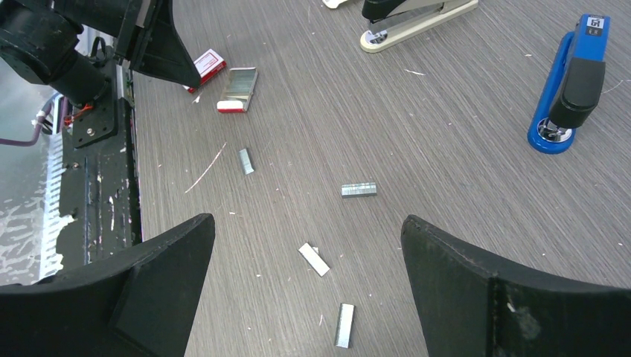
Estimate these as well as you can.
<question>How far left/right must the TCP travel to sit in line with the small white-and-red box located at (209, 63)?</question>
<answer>14.2 cm left</answer>
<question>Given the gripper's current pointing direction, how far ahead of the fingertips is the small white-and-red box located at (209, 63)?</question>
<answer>34.4 cm</answer>
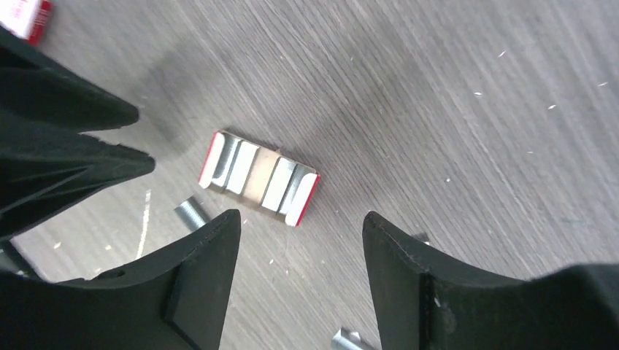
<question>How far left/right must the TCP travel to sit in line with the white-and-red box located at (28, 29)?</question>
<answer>17.2 cm left</answer>
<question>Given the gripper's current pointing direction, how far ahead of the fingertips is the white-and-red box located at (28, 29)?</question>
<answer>11.8 cm</answer>
